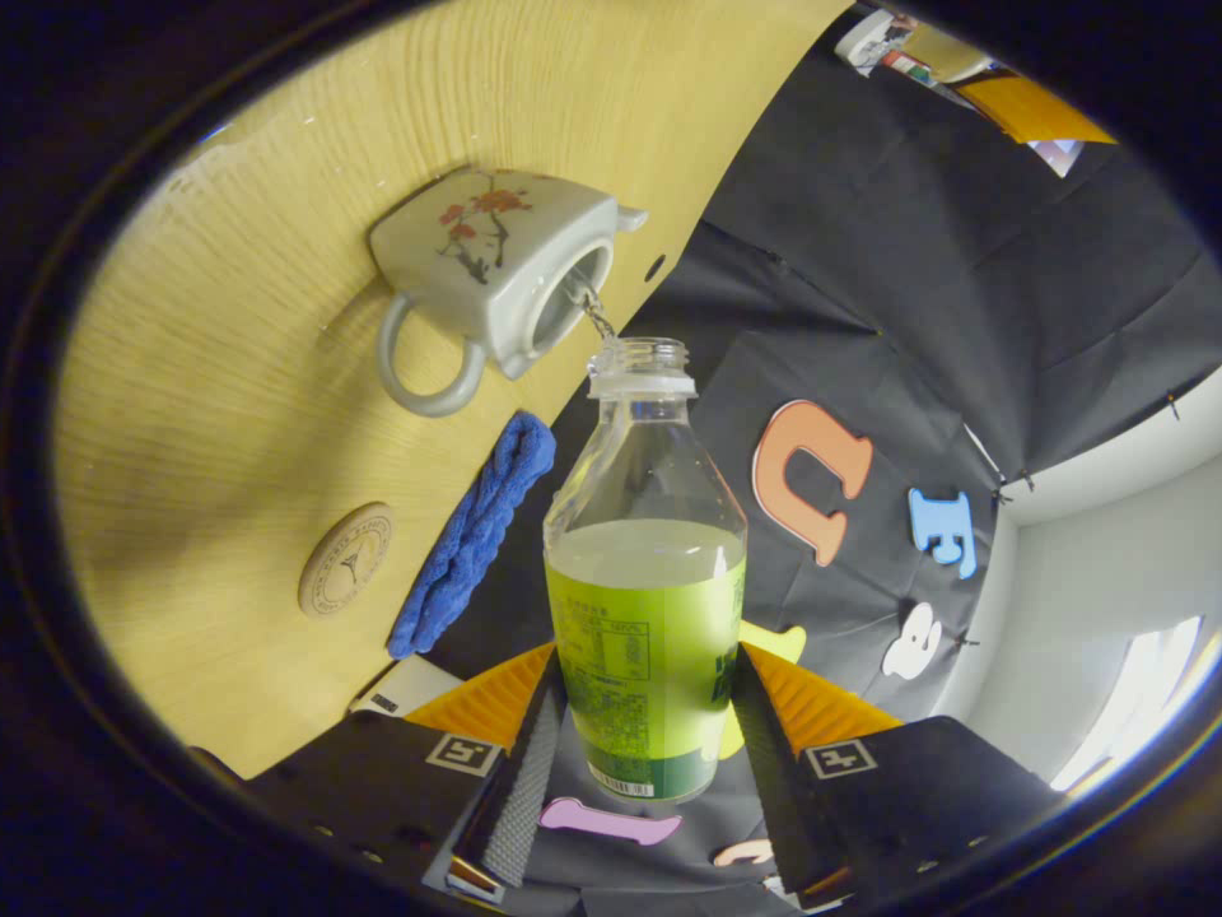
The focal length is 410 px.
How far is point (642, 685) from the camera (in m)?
0.101
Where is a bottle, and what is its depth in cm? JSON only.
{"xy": [646, 520], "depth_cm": 10.6}
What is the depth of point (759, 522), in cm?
76.8
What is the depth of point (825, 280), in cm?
93.7
